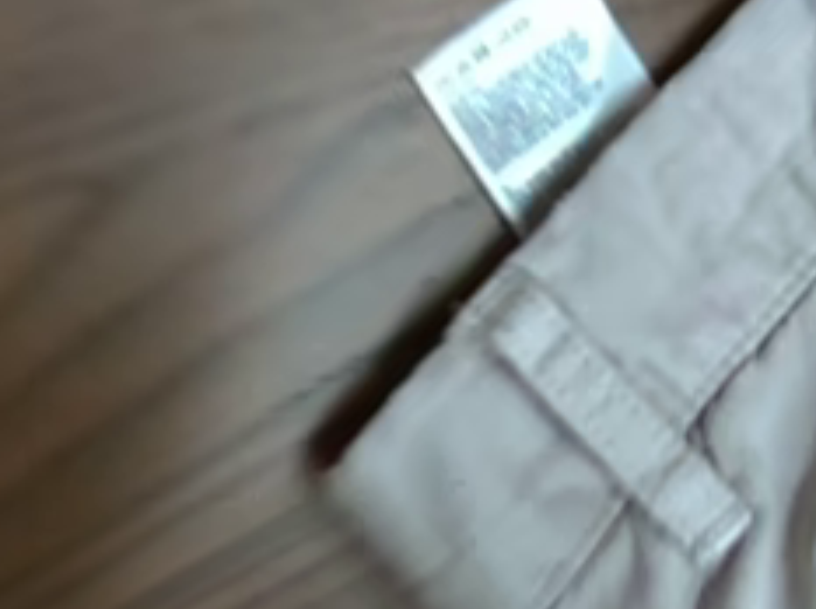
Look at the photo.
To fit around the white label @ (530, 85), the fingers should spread 4 cm.
